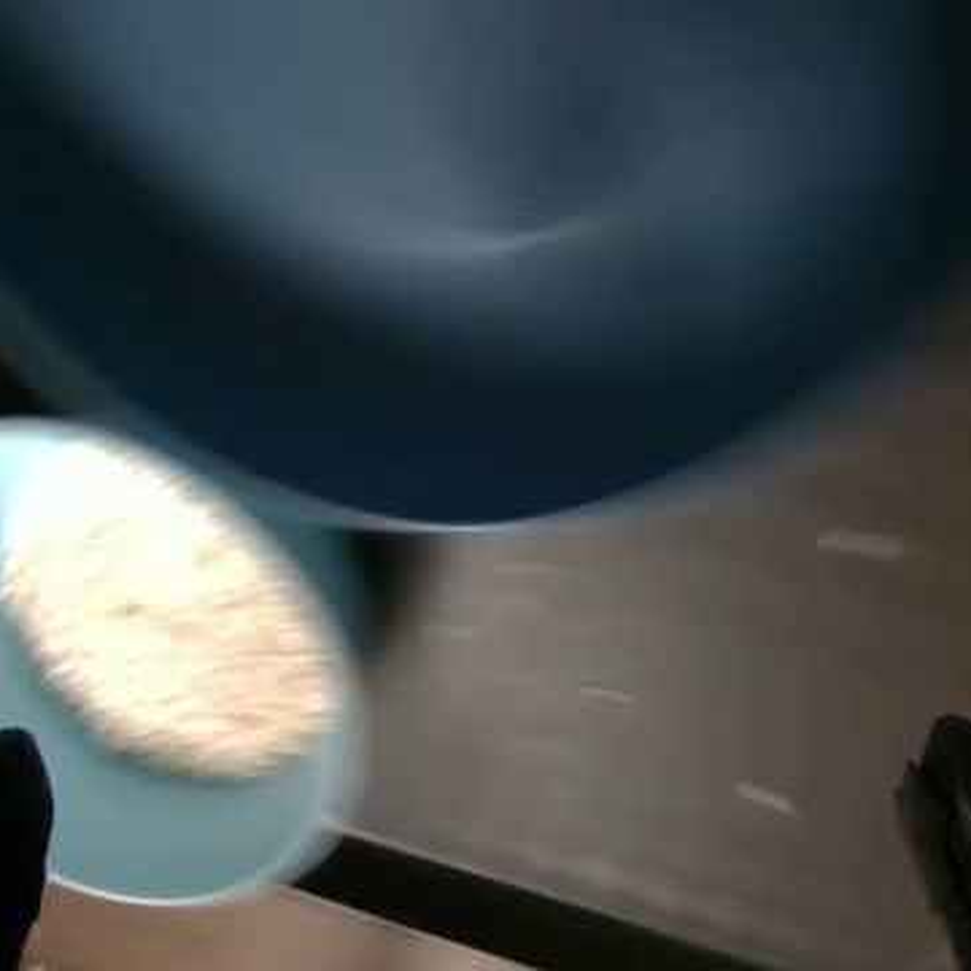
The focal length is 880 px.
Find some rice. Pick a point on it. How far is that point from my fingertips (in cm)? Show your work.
Where the fingertips would meet: at (462, 803), depth ≈ 9.5 cm
Rice: at (157, 605), depth ≈ 21.7 cm
Forward = object depth - fingertip depth = 21.7 - 9.5 = 12.2 cm
Right of the fingertips ≈ -7.6 cm
Down from the fingertips ≈ -0.4 cm
Distance = √(forward² + right² + down²) = √(12.2² + (-7.6)² + (-0.4)²) = 14.4 cm
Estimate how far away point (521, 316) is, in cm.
17.9
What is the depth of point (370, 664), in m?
0.226
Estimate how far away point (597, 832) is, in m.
0.233
